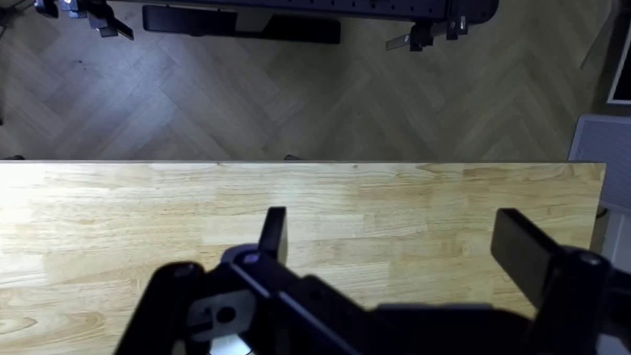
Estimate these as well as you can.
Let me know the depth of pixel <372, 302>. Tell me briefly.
0.74 meters, roughly.
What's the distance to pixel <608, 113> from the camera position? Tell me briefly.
Pixel <608, 113> sits about 1.75 meters away.
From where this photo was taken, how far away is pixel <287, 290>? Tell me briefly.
The depth is 0.09 meters.
